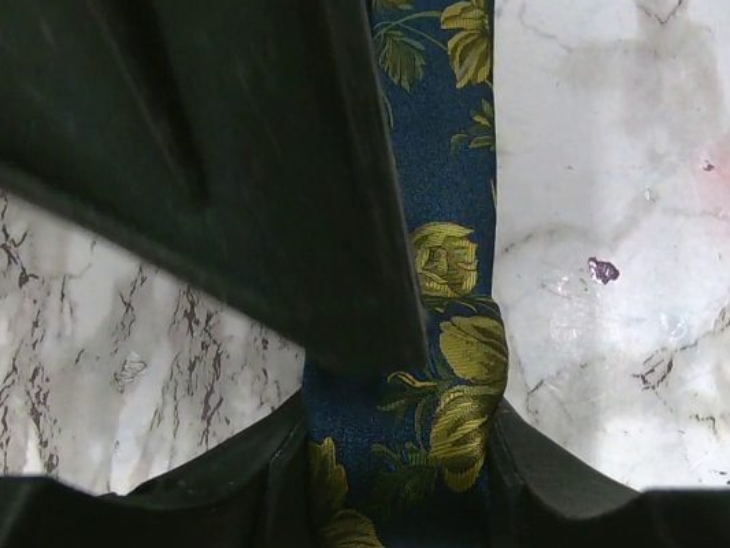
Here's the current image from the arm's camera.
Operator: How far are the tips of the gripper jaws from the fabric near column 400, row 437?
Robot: Distance is 52mm.
